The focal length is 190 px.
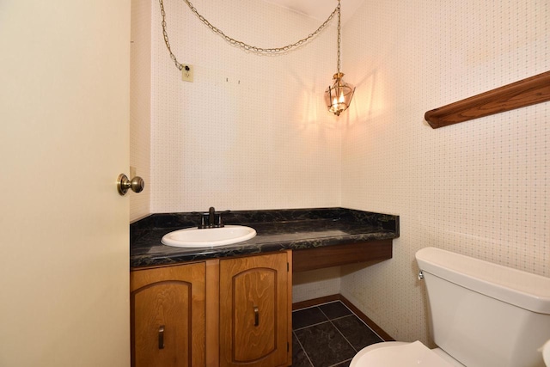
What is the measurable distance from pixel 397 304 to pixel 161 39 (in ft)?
7.93

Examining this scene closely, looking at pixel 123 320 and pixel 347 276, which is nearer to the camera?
pixel 123 320

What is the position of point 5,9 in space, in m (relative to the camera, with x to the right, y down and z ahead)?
(-0.41, -0.27, 0.29)

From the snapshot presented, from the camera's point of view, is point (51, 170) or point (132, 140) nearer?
point (51, 170)

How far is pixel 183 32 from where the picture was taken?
1366mm

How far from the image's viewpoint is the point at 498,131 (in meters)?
0.82

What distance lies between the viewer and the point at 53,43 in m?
0.39

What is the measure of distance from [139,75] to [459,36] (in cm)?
172

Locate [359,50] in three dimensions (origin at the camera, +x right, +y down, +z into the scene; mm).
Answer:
(704, -1107, 1577)

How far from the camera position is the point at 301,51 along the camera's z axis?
167cm

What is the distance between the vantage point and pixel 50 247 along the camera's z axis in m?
0.38

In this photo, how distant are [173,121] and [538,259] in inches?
77.6

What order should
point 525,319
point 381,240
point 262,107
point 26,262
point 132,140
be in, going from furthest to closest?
point 262,107
point 381,240
point 132,140
point 525,319
point 26,262

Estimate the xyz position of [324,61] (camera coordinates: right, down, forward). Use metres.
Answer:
(0.45, -1.11, 1.73)

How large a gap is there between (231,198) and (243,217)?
17 cm

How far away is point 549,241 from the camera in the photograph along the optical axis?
70 centimetres

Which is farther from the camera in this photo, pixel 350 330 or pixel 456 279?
pixel 350 330

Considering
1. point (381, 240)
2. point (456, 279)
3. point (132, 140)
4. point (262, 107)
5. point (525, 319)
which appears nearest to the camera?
point (525, 319)

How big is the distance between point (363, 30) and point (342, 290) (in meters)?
2.28

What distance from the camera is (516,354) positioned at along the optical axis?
24.0 inches

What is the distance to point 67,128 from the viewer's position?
423 millimetres

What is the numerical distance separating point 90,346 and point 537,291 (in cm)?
130

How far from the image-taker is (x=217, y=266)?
0.92 m
